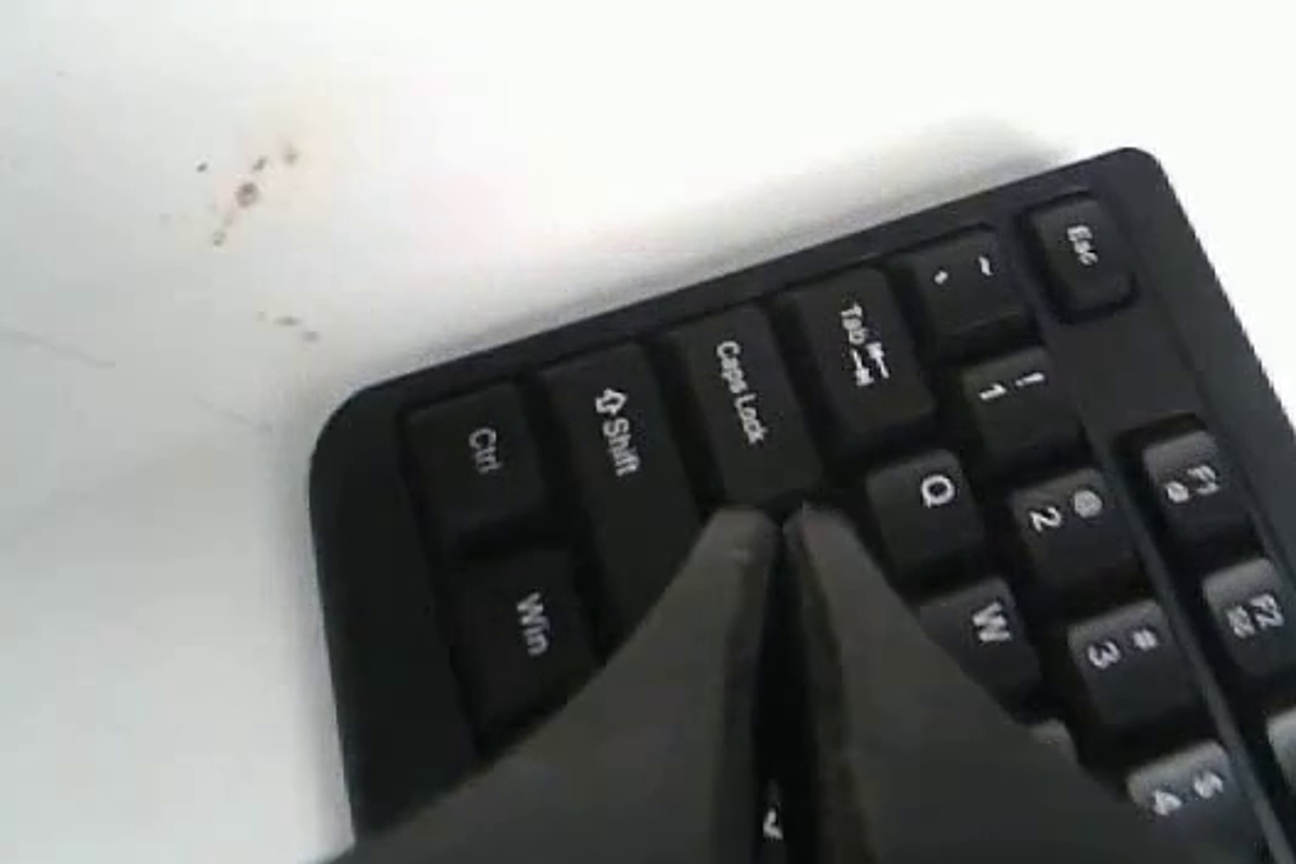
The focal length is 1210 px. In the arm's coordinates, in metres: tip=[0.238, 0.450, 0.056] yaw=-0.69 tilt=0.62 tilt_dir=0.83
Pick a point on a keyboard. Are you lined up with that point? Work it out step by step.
Keyboard: at (1012, 371)
Where the gripper would land if it went straight down: (746, 653)
Gap right in the image ≈ 0.038 m
Gap up in the image ≈ 0.040 m
Image right, in the arm's axes = (cos(yaw), sin(yaw)) = (cos(-0.69), sin(-0.69)) = (0.771, -0.637)
Image up, in the arm's axes = (-sin(yaw), cos(yaw)) = (0.637, 0.771)
Move = gap right · image right + gap up · image up = 0.038 · (0.771, -0.637) + 0.040 · (0.637, 0.771) = (0.055, 0.007) m
New position = tip + move = (0.238, 0.450) + (0.055, 0.007) = (0.293, 0.457) m
Length of the move = √(0.055² + 0.007²) = 0.055 m
Lined up (within 0.02 m)? 0.055 ≥ 0.02, so no
